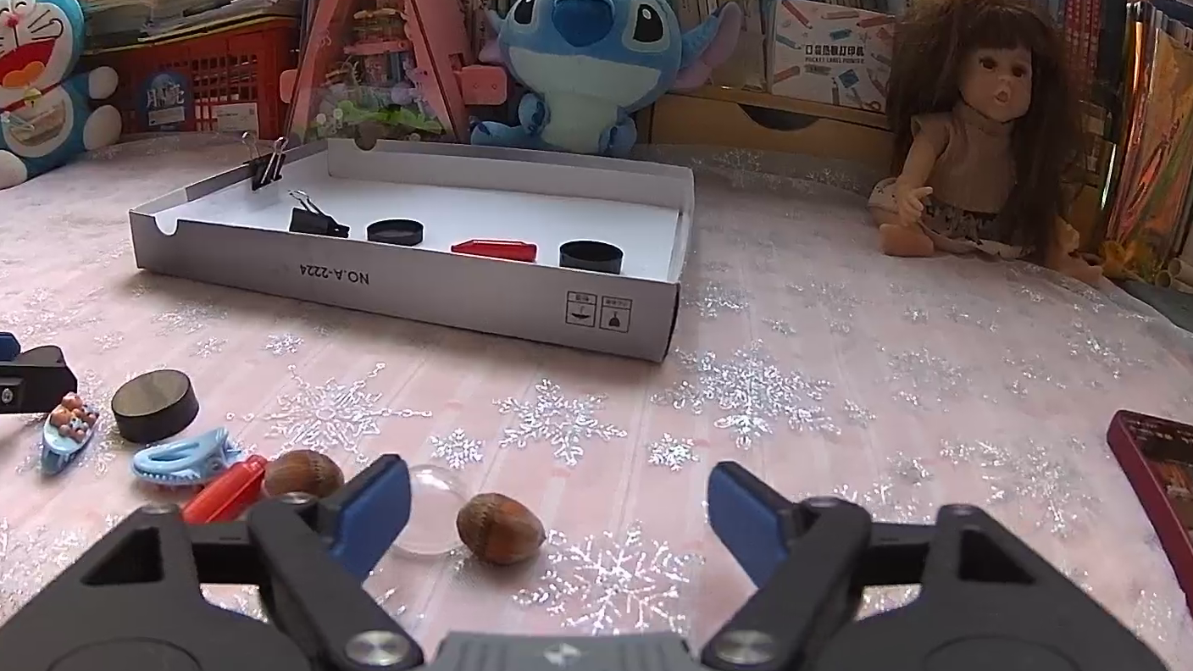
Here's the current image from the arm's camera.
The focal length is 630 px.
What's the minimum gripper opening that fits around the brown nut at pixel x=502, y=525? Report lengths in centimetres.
2.3 cm

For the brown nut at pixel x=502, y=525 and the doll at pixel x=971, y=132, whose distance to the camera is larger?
the doll

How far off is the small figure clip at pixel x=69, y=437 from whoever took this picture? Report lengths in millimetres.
167 mm

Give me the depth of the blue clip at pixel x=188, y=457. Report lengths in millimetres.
166 mm

